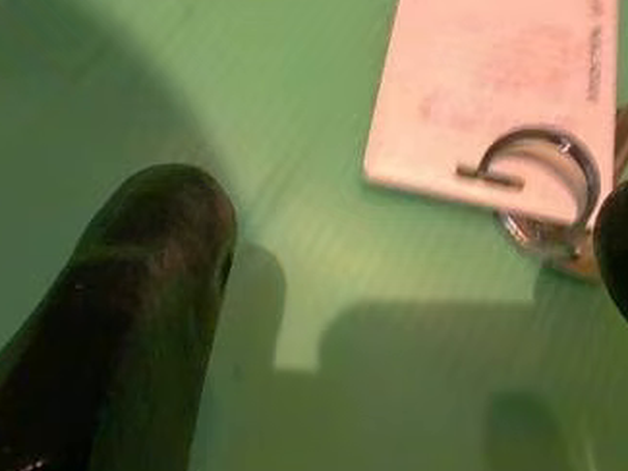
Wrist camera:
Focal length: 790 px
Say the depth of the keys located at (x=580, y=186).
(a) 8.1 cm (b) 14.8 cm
b
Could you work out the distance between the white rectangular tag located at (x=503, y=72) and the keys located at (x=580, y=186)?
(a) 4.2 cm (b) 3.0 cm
b
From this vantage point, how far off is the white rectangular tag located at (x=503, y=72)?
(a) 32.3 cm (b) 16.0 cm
b
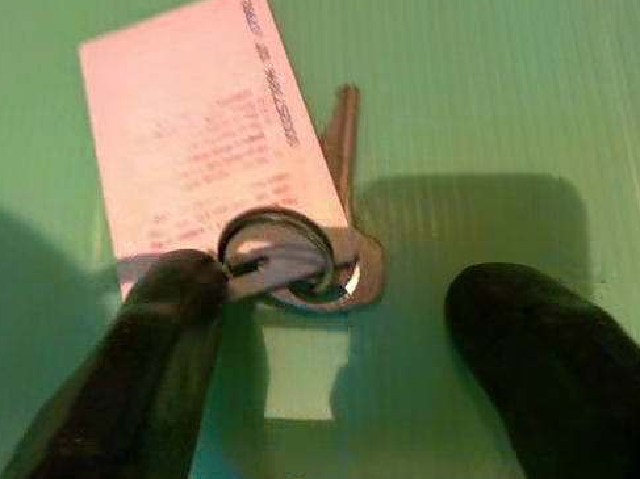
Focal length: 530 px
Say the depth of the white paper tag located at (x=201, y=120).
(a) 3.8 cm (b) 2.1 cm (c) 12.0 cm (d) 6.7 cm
c
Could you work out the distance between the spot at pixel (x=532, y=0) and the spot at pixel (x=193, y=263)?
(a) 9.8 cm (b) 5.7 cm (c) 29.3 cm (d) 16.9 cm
a
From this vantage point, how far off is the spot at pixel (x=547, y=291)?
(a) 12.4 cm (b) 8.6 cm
b
